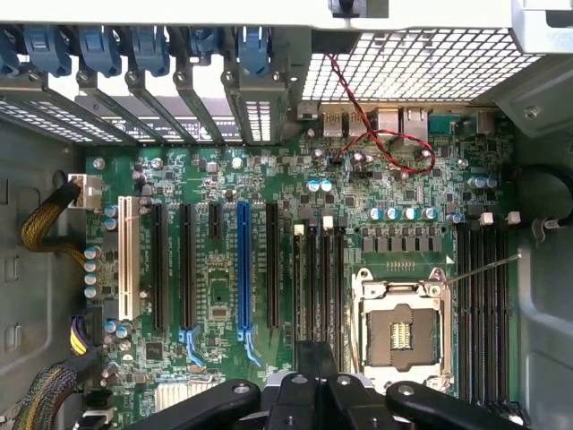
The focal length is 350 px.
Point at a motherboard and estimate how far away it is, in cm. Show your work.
Location: (231, 254)
Endpoints: (86, 284), (510, 254)
Size in the image = √((510 − 86)² + (284 − 254)²) = 425 px
Actual size ≈ 31.0 cm
Distance from the camera = focal length × actual size / size in the image = 350 × 31.0 / 425 = 25.5 cm
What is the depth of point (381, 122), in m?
0.236
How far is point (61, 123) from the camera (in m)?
0.197
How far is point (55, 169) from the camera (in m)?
0.233
